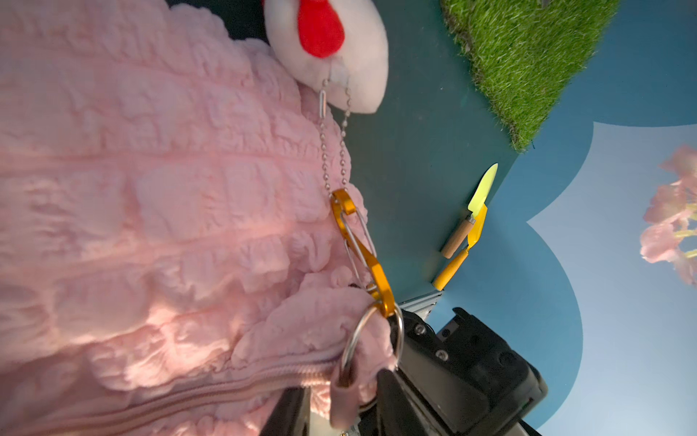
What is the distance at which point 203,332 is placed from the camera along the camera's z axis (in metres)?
0.09

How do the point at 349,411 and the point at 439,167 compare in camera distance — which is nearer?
the point at 349,411

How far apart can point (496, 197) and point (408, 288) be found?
0.28 m

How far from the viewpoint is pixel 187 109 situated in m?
0.08

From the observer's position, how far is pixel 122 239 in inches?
2.95

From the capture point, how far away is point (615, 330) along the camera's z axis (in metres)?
0.46

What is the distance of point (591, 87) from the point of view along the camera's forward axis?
452 millimetres

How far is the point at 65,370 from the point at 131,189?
5.7 cm

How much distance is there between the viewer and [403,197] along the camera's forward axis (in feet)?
1.03

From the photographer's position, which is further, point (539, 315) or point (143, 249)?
point (539, 315)

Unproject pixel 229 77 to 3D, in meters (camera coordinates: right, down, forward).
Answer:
(-0.045, -0.056, 0.095)

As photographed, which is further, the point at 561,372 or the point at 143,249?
the point at 561,372

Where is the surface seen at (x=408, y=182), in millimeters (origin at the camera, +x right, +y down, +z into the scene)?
(80, -57, 303)

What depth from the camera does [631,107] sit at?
1.399 ft

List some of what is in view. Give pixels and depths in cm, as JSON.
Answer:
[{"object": "white plush", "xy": [361, 57], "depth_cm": 10.9}]

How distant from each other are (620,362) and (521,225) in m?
0.29

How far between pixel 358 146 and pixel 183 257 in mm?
170

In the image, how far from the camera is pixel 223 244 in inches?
3.69
